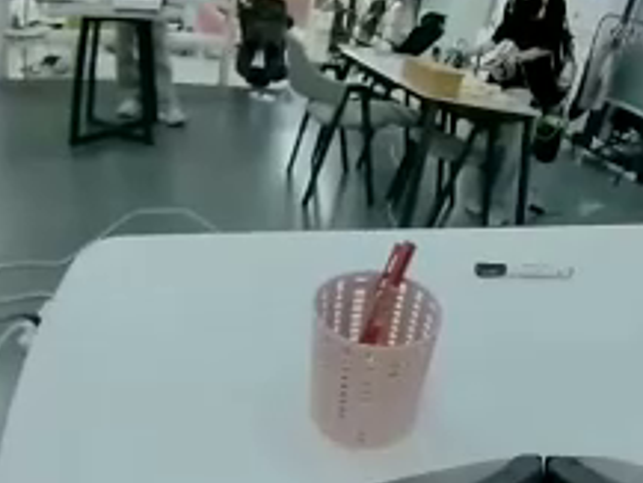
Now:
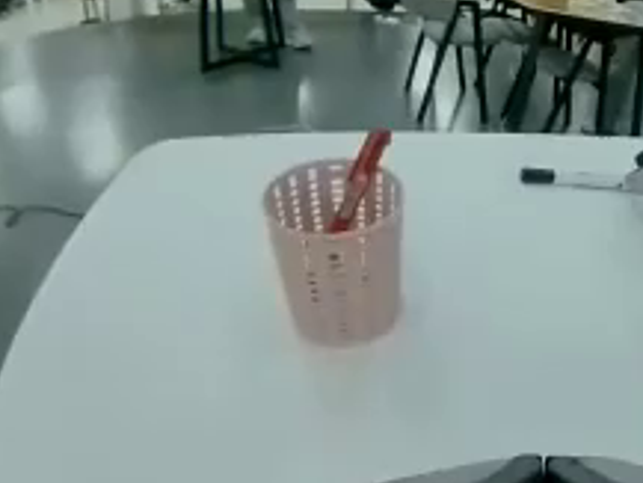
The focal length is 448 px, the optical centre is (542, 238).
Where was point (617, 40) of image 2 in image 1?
[503, 126]
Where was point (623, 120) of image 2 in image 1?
[510, 199]
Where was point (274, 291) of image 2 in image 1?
[288, 401]
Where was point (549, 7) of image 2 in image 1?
[440, 95]
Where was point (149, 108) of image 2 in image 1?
[13, 181]
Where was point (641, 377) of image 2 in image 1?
[626, 434]
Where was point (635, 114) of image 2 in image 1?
[520, 192]
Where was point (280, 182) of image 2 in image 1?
[326, 290]
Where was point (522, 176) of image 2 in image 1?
[477, 269]
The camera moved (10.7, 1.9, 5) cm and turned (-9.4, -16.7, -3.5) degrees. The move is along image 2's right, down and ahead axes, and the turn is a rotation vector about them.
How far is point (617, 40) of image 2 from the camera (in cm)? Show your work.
Same point in image 1: (503, 126)
Lens distortion: too large to triangulate
Depth ≈ 185.4 cm
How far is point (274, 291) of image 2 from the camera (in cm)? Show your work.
Same point in image 1: (288, 401)
Lens distortion: too large to triangulate
Depth ≈ 32.1 cm
